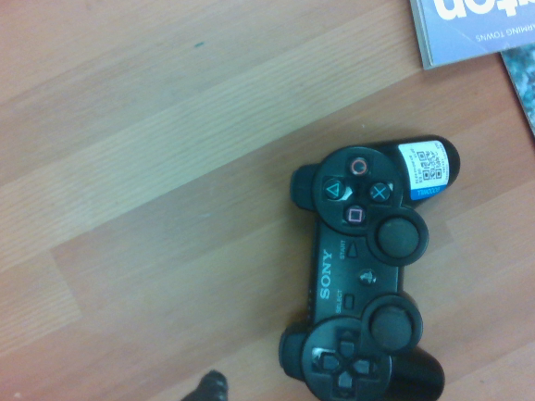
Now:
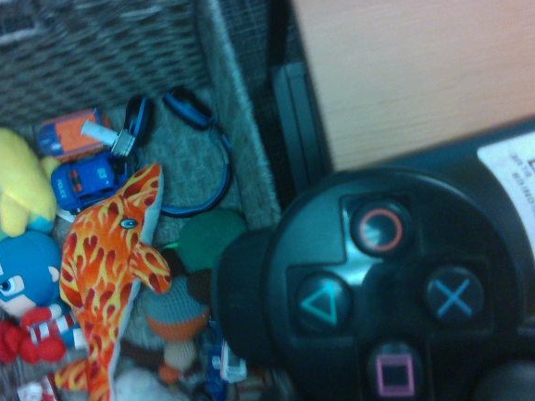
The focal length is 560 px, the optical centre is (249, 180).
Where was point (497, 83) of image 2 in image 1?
out of view
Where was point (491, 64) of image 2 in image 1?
out of view
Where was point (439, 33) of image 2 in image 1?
out of view
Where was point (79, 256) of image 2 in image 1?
out of view
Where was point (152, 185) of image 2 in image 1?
out of view
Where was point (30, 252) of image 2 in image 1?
out of view
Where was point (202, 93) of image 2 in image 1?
out of view
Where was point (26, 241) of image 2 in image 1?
out of view
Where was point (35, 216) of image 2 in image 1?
out of view
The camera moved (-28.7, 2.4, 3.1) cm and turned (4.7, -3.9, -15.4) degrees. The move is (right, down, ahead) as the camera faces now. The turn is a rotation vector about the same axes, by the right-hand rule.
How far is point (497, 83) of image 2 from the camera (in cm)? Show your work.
In image 1: out of view, so can't triangulate
Depth ~ 29.5 cm
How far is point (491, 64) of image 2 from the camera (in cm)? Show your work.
In image 1: out of view, so can't triangulate
Depth ~ 29.6 cm
